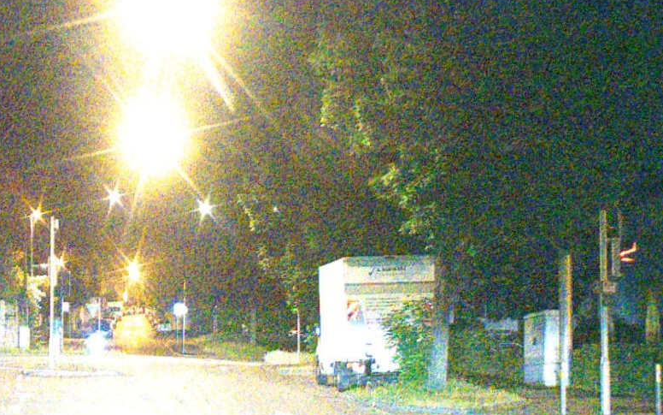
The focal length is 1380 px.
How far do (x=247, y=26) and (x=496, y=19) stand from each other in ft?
62.3

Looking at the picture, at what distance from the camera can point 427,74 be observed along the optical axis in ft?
85.3

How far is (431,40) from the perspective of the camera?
2634cm

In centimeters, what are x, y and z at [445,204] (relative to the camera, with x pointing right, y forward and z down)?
(227, 2840, -3)

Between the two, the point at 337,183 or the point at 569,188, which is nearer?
the point at 569,188

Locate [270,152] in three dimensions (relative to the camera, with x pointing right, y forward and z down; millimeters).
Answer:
(-2115, 47988, -1781)

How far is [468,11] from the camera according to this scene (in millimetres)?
25771

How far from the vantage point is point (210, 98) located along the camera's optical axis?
45616mm

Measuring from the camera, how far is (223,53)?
44.6 m

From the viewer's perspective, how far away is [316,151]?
43.7 meters

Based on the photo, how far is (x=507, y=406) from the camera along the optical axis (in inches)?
1028

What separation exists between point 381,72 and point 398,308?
551 cm

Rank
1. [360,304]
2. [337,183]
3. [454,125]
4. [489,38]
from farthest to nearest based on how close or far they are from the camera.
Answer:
[337,183]
[360,304]
[454,125]
[489,38]

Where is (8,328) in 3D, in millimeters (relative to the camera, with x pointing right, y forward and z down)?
(-17086, 71680, 6042)

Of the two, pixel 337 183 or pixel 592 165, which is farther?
pixel 337 183

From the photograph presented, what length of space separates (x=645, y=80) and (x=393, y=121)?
15.6 feet

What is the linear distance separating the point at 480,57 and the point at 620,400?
24.2ft

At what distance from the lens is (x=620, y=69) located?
1184 inches

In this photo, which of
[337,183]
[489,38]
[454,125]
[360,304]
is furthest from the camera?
[337,183]

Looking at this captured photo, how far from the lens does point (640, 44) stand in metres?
29.4

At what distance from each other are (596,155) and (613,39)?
213 centimetres

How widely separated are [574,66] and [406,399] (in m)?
8.04

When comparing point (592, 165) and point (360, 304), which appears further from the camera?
point (360, 304)
